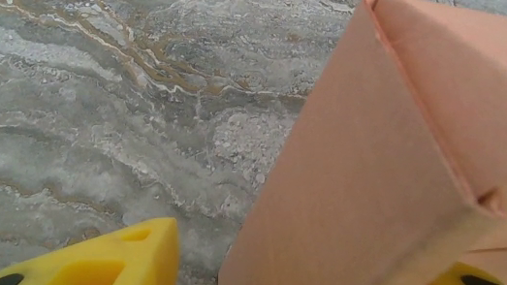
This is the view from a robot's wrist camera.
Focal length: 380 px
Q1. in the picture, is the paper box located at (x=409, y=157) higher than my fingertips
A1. Yes.

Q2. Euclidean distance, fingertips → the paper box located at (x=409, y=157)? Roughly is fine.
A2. 0.06 m.

